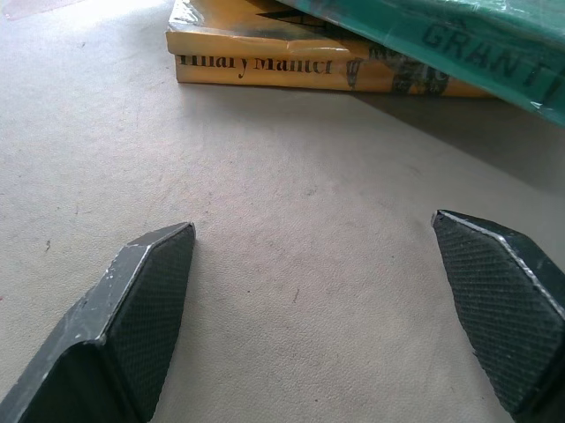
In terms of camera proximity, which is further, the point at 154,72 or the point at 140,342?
the point at 154,72

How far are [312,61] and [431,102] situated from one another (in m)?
0.05

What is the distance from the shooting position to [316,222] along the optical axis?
4.29 inches

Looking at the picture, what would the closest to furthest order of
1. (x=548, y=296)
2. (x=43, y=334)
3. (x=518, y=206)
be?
(x=548, y=296)
(x=43, y=334)
(x=518, y=206)

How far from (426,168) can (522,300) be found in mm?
68

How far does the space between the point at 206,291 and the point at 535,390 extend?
7.4 centimetres

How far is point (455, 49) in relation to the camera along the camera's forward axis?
0.11 meters

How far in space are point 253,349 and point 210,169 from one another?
62 mm

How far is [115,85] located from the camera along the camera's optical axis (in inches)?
5.70

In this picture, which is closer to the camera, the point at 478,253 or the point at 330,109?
the point at 478,253

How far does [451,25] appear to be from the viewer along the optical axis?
4.20 inches

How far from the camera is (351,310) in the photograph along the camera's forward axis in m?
0.09

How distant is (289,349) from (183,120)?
0.306 feet

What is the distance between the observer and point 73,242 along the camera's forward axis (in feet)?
0.32

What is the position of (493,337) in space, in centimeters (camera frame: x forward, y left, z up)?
(7.3, -4.5, -2.6)

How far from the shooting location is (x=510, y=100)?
0.11 metres

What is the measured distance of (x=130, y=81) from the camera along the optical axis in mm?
147

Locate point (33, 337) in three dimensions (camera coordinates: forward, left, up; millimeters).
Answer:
(82, 59, -30)

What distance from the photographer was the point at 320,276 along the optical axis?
0.10 m

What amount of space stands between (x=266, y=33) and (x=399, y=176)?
0.259 feet

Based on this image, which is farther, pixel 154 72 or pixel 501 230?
pixel 154 72

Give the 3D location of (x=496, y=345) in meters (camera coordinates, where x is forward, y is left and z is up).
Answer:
(0.072, -0.045, -0.028)

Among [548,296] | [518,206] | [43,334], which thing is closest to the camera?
[548,296]
